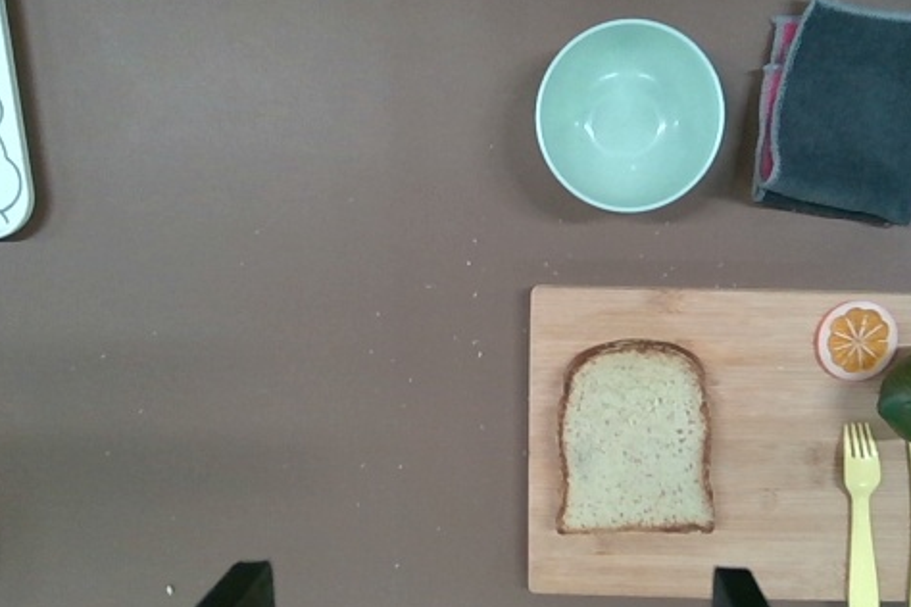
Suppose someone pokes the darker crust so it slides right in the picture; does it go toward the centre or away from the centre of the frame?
Away from the centre
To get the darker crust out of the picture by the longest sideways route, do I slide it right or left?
Left
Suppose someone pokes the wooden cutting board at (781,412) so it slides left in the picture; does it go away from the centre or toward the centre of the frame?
Toward the centre
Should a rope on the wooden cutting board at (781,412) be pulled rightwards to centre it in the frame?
No
